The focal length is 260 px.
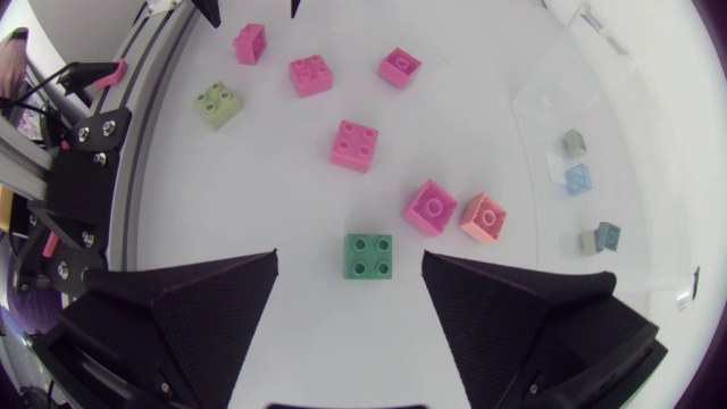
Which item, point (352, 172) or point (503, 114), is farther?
point (503, 114)

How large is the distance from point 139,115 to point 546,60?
1.298 feet

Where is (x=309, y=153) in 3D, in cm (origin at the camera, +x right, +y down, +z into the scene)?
(-3.6, -3.1, 20.8)

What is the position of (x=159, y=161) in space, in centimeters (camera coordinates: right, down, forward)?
(-17.3, -2.6, 18.3)

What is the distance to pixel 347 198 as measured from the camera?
0.662 feet

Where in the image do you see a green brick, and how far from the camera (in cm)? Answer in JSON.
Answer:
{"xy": [368, 255], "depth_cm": 17.2}

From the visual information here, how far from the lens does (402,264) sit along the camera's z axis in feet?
0.634

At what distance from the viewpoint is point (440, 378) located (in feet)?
0.550

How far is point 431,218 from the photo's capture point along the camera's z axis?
19.0 cm

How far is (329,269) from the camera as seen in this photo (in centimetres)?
18.4

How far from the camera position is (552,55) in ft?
0.575

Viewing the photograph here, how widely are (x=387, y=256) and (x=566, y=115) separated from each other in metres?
0.387

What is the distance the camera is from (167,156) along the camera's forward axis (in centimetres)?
18.6

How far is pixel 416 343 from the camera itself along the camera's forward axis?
175 mm

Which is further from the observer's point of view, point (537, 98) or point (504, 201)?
point (537, 98)

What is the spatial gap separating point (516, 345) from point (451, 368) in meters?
0.177

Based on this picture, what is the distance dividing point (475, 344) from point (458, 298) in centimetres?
1.7

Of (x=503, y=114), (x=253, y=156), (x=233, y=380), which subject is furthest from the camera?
(x=503, y=114)
